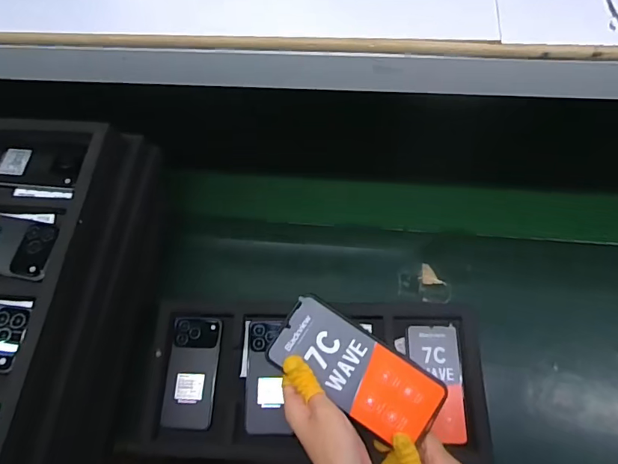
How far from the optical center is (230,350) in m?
0.681

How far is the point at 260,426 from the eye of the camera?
24.95 inches

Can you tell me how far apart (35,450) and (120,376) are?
0.544 feet

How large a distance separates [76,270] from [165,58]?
0.960 feet

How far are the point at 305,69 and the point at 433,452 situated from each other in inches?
20.09

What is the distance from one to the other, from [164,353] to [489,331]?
516mm

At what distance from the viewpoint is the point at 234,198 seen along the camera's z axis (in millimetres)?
814

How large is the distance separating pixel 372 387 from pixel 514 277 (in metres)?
0.430

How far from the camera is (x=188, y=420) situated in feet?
2.106

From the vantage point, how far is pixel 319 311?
0.429 meters

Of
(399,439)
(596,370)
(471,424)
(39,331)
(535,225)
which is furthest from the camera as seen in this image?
(535,225)

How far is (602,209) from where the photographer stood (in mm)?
808

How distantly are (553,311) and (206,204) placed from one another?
2.011 ft

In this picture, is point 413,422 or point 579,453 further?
point 579,453

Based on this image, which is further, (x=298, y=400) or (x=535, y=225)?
(x=535, y=225)

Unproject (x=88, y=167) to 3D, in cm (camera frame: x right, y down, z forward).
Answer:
(-29.8, -8.8, 59.7)

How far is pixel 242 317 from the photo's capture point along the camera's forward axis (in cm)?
69.5

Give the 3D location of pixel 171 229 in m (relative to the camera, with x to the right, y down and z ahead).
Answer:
(-0.235, -0.004, 0.754)

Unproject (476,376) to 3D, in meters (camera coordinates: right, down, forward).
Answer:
(0.240, 0.208, 0.633)

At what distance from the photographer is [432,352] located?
65.5 centimetres

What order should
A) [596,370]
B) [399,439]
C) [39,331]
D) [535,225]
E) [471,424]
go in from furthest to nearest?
[535,225]
[596,370]
[471,424]
[39,331]
[399,439]

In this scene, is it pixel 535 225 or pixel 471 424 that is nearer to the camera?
pixel 471 424

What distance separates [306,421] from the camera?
39.1cm
